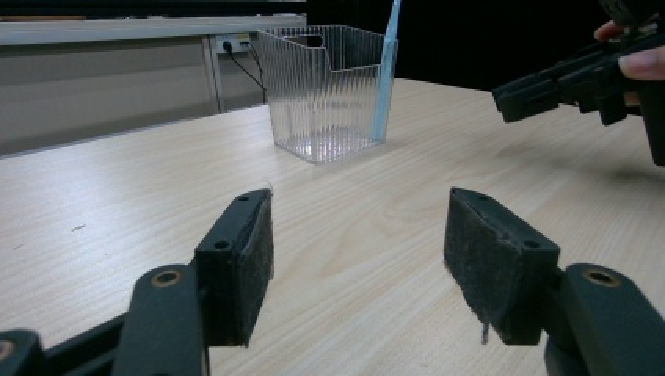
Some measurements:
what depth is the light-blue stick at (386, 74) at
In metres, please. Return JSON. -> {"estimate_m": 0.324}
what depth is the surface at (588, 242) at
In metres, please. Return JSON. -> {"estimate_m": 0.218}
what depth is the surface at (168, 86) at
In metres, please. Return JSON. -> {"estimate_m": 1.462}
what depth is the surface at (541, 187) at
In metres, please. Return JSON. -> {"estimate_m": 0.283}
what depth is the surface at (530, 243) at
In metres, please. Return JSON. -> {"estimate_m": 0.070}
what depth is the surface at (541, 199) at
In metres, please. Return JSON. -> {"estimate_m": 0.265}
